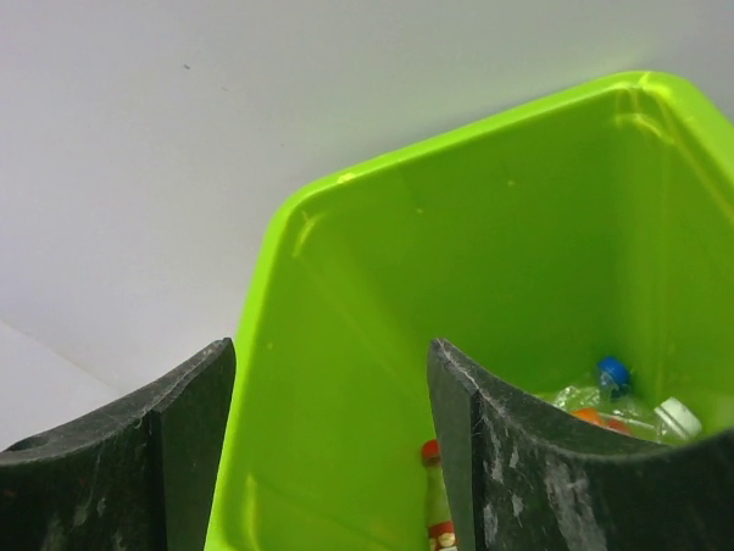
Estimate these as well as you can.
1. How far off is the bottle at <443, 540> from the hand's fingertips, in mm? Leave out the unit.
391
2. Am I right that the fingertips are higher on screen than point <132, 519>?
yes
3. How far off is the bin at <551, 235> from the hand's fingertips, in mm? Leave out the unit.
303
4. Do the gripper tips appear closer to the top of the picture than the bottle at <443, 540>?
yes
